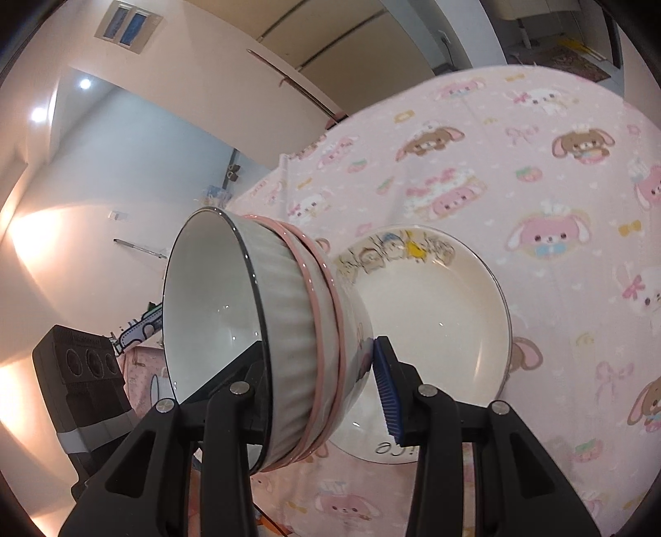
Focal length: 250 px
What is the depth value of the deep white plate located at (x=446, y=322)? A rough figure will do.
20 cm
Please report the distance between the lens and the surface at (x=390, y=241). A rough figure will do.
23 cm
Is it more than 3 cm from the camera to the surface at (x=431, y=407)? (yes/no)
yes
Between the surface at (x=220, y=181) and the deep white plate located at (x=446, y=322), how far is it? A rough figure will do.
352 cm
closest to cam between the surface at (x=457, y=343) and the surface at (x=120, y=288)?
the surface at (x=457, y=343)
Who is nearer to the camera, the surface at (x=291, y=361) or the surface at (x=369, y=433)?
the surface at (x=291, y=361)
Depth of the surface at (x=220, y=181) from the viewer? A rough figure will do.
306 cm
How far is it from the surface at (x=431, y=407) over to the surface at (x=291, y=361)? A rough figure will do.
5 cm
